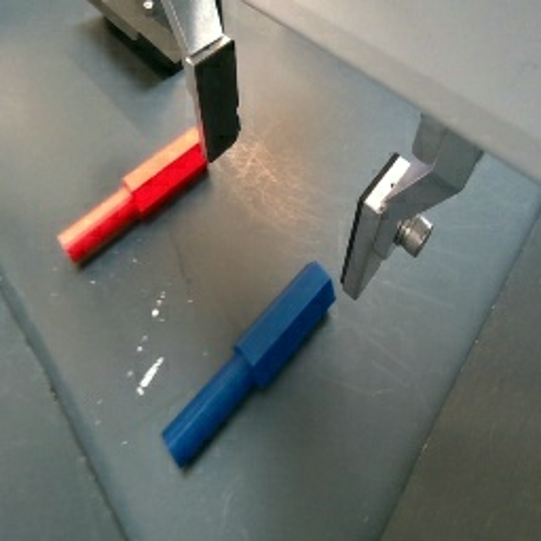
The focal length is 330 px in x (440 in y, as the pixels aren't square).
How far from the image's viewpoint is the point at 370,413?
0.535 feet

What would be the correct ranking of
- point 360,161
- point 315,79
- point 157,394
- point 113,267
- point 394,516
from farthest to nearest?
point 315,79
point 360,161
point 113,267
point 157,394
point 394,516

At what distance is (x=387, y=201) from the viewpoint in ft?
0.34

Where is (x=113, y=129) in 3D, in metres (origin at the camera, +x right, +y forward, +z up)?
(-0.118, 0.256, 0.082)

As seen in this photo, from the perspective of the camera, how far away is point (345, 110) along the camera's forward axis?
0.864 ft

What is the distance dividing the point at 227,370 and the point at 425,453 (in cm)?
9.4

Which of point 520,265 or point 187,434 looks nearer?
point 187,434

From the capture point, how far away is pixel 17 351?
16.5cm

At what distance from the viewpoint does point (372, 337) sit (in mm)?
180

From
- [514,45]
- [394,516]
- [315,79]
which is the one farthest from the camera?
[315,79]

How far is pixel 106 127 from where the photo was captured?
258mm

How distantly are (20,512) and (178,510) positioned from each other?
0.06 m

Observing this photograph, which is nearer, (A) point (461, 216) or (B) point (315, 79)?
(A) point (461, 216)

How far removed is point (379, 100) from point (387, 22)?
0.23 metres

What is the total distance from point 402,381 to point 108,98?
27.2 cm

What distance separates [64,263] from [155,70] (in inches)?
6.21

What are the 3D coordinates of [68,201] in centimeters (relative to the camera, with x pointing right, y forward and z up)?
(-13.5, 22.5, 3.5)

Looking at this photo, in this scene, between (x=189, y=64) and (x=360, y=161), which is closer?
(x=189, y=64)

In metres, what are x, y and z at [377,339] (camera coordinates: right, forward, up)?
(0.062, 0.180, -0.028)

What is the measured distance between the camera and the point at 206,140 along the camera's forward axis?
6.63 inches

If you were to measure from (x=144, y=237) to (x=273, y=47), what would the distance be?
188mm

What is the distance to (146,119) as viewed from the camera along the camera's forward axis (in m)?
0.26

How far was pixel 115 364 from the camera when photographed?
175mm
